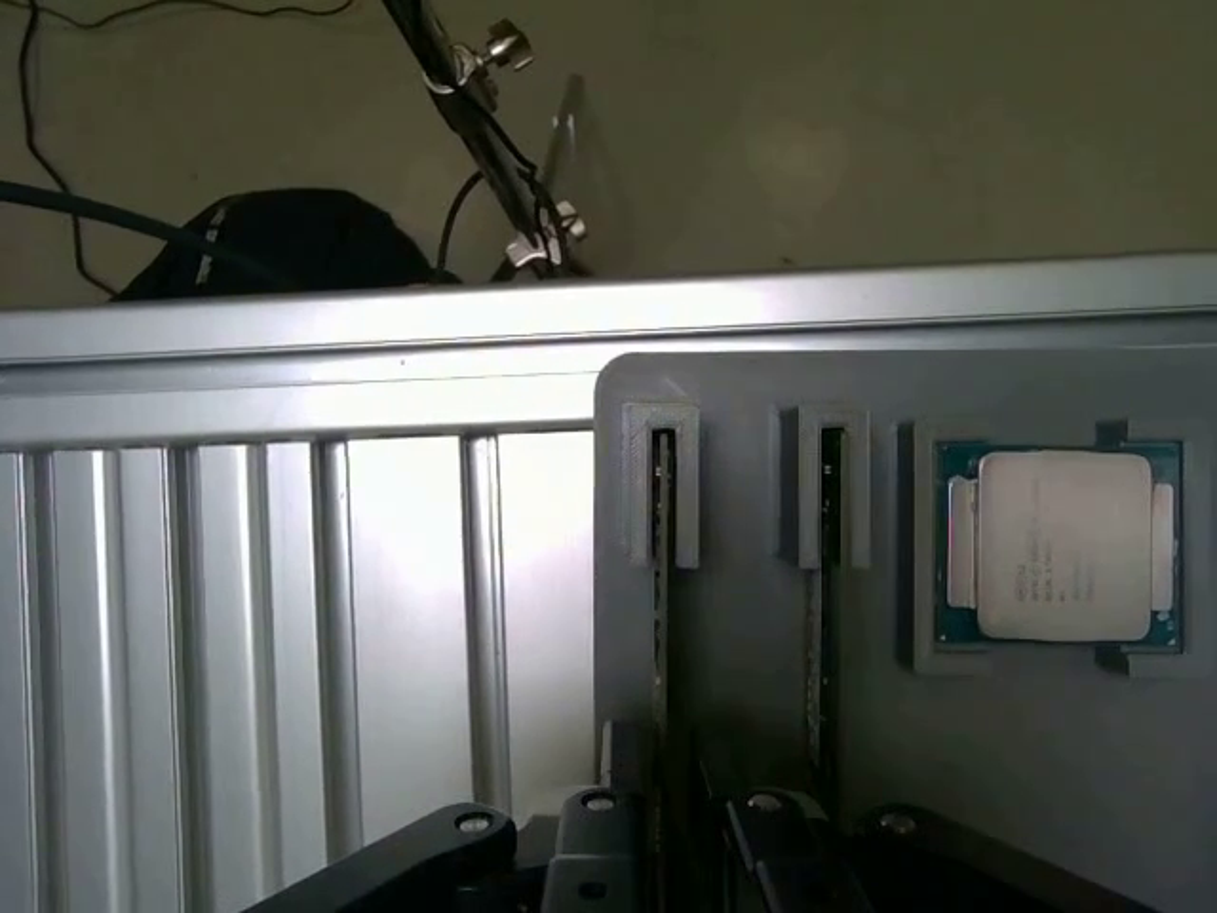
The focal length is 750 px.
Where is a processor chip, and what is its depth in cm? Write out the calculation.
Pixel: (1052, 548)
Edges: (1061, 642), (1065, 452)
Span in pixels = √((1065 - 1061)² + (642 - 452)²) = 190 px
Physical span ≈ 4.2 cm
Distance = focal length × physical span / span in pixels = 750 × 4.2 / 190 = 16.6 cm
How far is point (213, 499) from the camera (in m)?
0.196
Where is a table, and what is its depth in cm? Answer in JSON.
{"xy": [246, 630], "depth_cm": 19.4}
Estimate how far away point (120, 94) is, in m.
1.105
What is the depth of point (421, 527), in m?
0.193
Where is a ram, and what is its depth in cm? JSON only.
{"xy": [660, 573], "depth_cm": 16.3}
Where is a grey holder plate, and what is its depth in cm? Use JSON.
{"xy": [763, 630], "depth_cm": 17.8}
